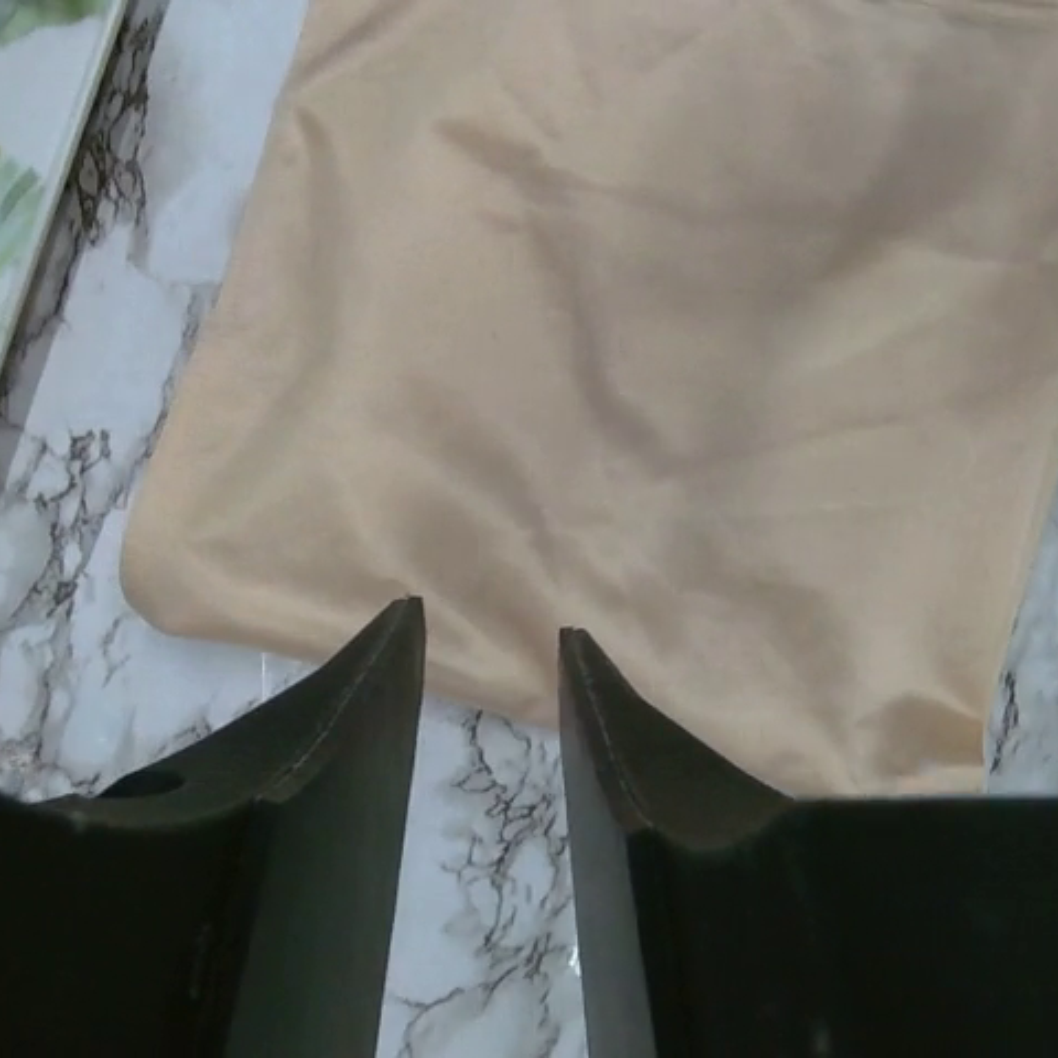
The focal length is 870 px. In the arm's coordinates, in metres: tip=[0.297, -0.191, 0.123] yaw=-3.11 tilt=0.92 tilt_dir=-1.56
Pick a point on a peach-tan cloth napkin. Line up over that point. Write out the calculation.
Peach-tan cloth napkin: pixel (657, 325)
Where the gripper would land: (489, 621)
Gap right in the picture: about 0.050 m
Gap up in the picture: about 0.086 m
Picture right, in the arm's axes = (cos(yaw), sin(yaw)) = (cos(-3.11), sin(-3.11)) = (-1.000, -0.032)
Picture up, in the arm's axes = (-sin(yaw), cos(yaw)) = (0.032, -1.000)
Move = gap right * picture right + gap up * picture up = 0.050 * (-1.000, -0.032) + 0.086 * (0.032, -1.000) = (-0.047, -0.088) m
Target = tip + move = (0.297, -0.191) + (-0.047, -0.088) = (0.250, -0.279) m
Length of the move = sqrt((-0.047)^2 + (-0.088)^2) = 0.100 m
Already lined up (within 0.02 m)? 0.100 >= 0.02, so no
